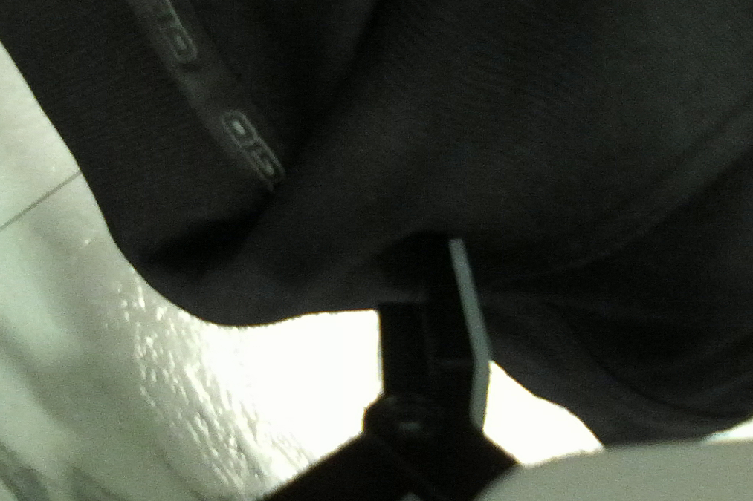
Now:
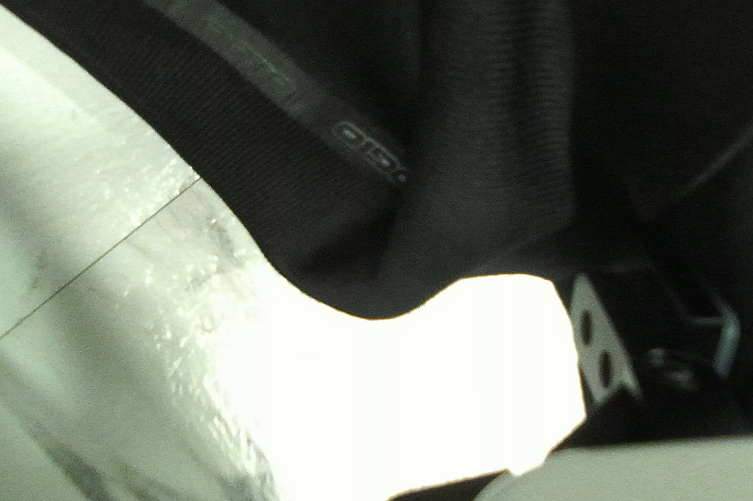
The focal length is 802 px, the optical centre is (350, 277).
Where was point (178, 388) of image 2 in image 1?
[149, 374]
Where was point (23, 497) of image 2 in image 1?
out of view
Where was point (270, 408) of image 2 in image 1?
[271, 409]
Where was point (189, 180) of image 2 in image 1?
hidden
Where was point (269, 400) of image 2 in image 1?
[271, 399]
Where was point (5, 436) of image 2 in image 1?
out of view
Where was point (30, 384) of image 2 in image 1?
out of view
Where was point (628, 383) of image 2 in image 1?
on the gripper
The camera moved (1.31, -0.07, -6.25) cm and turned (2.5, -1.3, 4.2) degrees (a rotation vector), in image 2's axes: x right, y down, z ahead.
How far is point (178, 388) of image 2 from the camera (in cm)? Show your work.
Same point in image 1: (149, 374)
Lens distortion: small
With the camera's turn undone = (149, 374) rotated by (-2.5, 1.3, -4.2) degrees = (176, 423)
Shift in y = 423 - 388 = 35 px
Pixels from centre = 423 - 277 = 146 px
Depth = (focal length × move down - pixels from centre × move ahead) / shift = (802 × (-0.07) - 146 × (-6.25)) / 35 = (-56.14 - (-912.5)) / 35 = 856.36 / 35 = 24.5 cm
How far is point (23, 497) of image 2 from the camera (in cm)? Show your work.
Same point in image 1: out of view, so can't triangulate
Estimated depth ≈ 26.7 cm
